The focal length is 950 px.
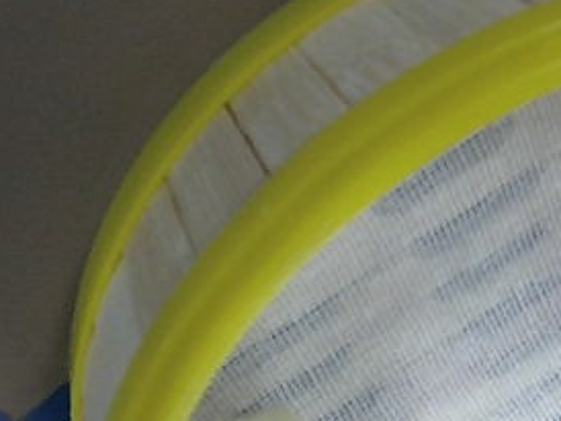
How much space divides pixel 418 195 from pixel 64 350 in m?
0.088

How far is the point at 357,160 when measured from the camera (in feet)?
0.471

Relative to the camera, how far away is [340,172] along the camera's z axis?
0.144 m

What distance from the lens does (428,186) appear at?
0.187 metres

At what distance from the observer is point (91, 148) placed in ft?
0.644

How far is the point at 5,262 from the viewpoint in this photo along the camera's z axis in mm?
203

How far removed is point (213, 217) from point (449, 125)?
0.147 feet

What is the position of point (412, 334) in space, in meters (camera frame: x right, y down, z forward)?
(0.029, 0.027, 0.206)

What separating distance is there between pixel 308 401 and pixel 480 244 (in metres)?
0.051

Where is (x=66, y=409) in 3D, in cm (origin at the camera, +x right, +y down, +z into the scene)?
(-4.9, 4.6, 22.4)

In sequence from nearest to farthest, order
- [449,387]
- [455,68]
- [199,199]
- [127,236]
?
[455,68] < [199,199] < [127,236] < [449,387]

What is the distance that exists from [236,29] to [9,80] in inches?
1.72

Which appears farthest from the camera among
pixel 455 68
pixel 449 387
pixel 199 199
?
pixel 449 387

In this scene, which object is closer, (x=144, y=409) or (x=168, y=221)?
(x=144, y=409)

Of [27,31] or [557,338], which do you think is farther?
[557,338]

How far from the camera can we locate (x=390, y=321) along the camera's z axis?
202 millimetres

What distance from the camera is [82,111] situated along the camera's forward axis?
0.192 m

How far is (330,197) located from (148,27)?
2.51 inches

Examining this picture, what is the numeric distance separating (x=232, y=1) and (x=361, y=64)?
3.7 centimetres

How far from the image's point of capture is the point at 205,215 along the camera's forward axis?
165mm

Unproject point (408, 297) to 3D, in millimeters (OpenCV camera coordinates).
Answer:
(27, 19, 200)

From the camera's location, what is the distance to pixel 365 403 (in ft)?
0.695

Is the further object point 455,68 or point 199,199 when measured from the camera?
point 199,199
